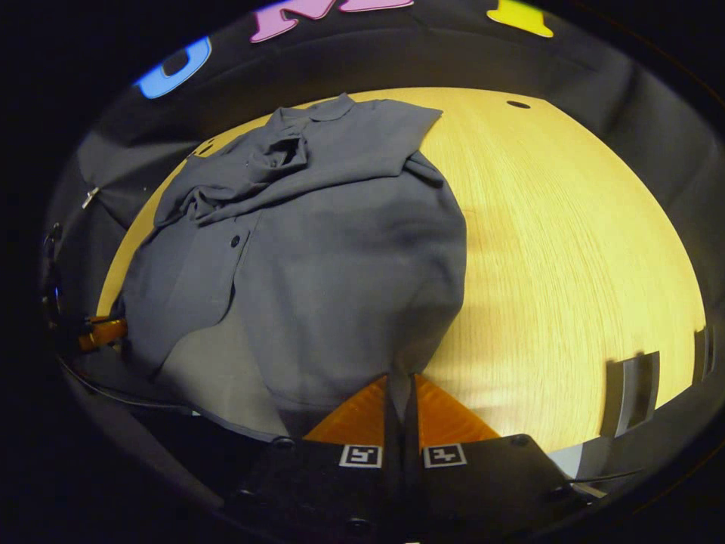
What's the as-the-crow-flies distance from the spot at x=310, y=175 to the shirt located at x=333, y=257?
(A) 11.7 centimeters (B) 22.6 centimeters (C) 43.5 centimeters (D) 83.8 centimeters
A

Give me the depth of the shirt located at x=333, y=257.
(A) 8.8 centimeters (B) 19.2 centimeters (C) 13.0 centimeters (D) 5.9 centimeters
B

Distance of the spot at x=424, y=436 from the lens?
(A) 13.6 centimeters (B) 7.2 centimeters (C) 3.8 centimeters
B

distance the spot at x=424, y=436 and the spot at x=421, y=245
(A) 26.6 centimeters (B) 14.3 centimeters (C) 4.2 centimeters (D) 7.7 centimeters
B

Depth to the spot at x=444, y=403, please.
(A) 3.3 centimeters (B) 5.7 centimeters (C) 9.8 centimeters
C

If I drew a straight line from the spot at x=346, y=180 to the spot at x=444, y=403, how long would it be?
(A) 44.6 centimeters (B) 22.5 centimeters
B

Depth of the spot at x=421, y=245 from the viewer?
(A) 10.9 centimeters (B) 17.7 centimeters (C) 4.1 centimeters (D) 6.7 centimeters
B

